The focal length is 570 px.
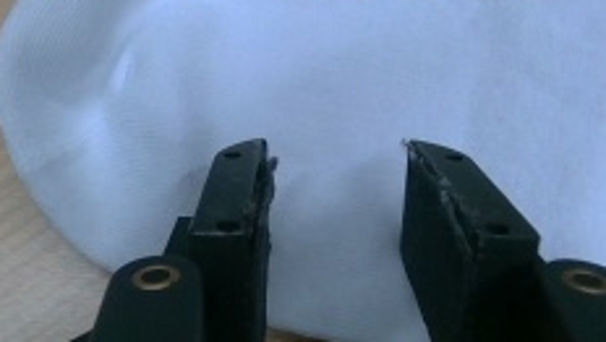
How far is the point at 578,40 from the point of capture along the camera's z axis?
0.425 ft

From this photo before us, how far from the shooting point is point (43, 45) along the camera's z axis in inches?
4.62

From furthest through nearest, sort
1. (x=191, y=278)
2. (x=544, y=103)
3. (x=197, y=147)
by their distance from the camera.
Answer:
(x=544, y=103), (x=197, y=147), (x=191, y=278)

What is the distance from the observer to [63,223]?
111 mm

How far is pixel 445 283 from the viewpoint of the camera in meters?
0.08

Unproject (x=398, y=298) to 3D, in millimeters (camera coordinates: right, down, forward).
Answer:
(18, 24, 108)

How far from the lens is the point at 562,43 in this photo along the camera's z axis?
0.423 ft

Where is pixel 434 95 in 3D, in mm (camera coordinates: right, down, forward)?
(29, -17, 125)

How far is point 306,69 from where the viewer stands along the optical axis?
12.6cm

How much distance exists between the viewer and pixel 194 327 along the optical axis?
0.199 ft

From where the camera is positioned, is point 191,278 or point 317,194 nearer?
point 191,278

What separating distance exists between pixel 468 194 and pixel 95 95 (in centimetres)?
7.3

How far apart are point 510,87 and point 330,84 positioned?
0.04 m

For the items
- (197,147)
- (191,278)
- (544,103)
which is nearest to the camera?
(191,278)

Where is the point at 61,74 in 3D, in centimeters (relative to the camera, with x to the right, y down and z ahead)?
(-4.8, -1.9, 11.0)

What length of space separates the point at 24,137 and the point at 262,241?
66 millimetres

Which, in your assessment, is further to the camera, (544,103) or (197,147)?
(544,103)

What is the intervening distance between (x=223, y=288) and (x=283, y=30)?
0.07 meters

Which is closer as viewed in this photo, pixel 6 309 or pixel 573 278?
pixel 573 278

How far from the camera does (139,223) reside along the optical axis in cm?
9.8

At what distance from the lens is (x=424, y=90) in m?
0.12

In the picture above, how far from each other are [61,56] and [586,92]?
0.11 meters
